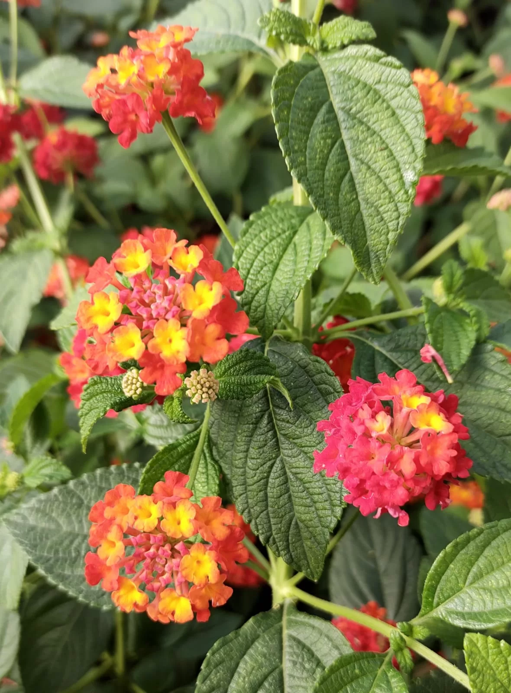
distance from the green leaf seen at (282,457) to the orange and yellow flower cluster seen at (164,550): 3.8 centimeters.
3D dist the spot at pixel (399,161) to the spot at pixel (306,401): 6.3 centimeters.
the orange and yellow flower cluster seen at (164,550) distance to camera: 20.9 centimeters.
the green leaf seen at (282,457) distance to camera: 22.6 centimeters.
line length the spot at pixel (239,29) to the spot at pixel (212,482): 12.9 centimeters.
